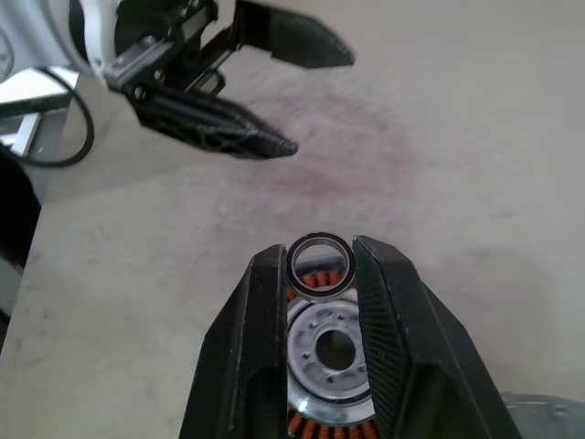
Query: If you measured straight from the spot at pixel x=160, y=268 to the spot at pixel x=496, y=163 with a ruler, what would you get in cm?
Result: 24.0 centimetres
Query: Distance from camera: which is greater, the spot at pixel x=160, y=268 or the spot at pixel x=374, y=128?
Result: the spot at pixel x=374, y=128
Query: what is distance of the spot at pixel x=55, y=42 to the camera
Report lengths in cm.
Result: 16.9 centimetres
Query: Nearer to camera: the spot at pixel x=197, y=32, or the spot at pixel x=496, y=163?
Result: the spot at pixel x=197, y=32
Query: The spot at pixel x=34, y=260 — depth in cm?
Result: 22.6 centimetres
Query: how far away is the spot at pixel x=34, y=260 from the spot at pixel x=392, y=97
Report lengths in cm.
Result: 29.4 centimetres
